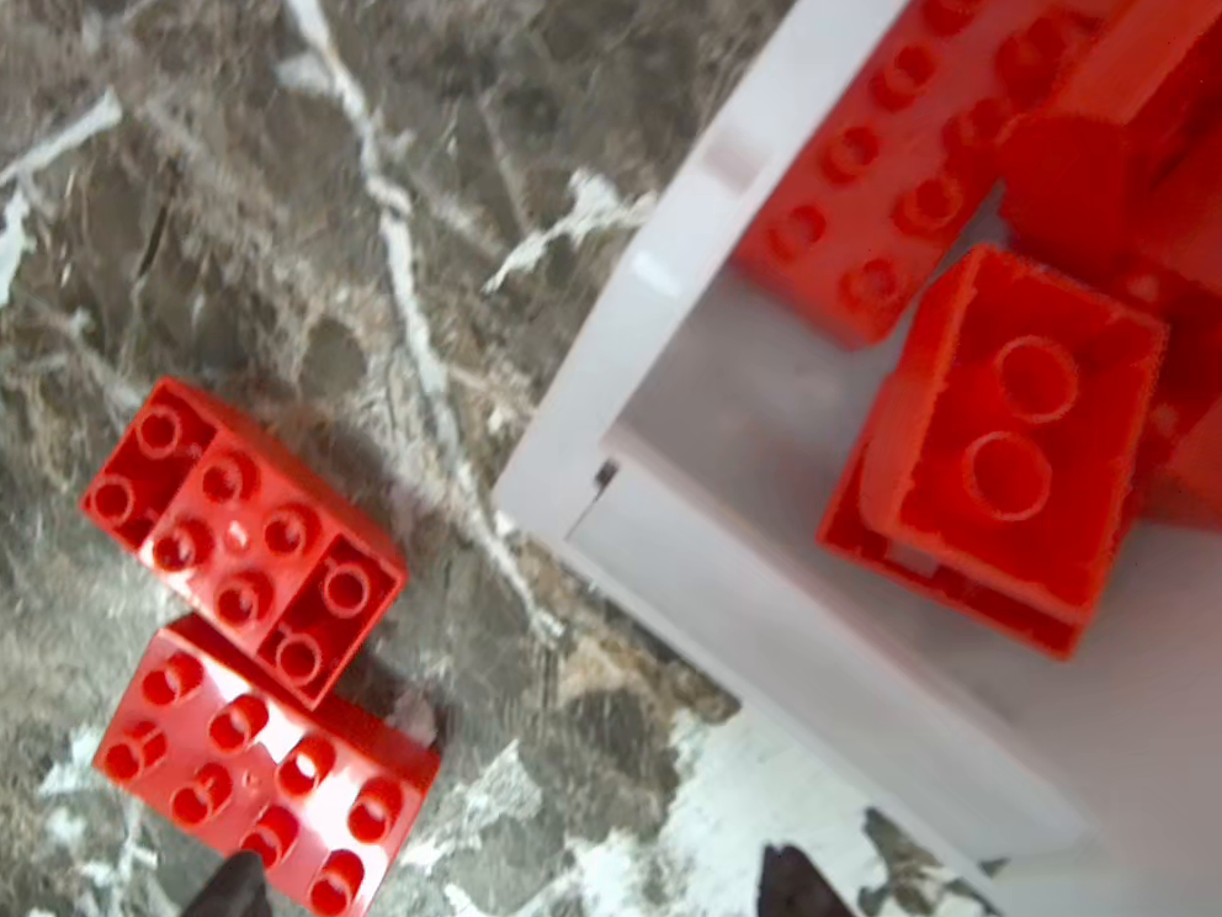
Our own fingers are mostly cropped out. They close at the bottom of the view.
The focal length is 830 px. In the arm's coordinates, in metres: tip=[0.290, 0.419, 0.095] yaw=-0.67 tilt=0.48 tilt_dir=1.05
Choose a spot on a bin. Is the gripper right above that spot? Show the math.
Bin: pixel (679, 221)
Spot straight below the gripper: (543, 678)
Offset right in the image ≈ 0.020 m
Offset up in the image ≈ 0.073 m
Image right, in the arm's axes = (cos(yaw), sin(yaw)) = (cos(-0.67), sin(-0.67)) = (0.784, -0.621)
Image up, in the arm's axes = (-sin(yaw), cos(yaw)) = (0.621, 0.784)
Move = offset right × image right + offset up × image up = 0.020 × (0.784, -0.621) + 0.073 × (0.621, 0.784) = (0.061, 0.045) m
New position = tip + move = (0.290, 0.419) + (0.061, 0.045) = (0.351, 0.464) m
Length of the move = √(0.061² + 0.045²) = 0.076 m
Lined up (within 0.02 m)? 0.076 ≥ 0.02, so no
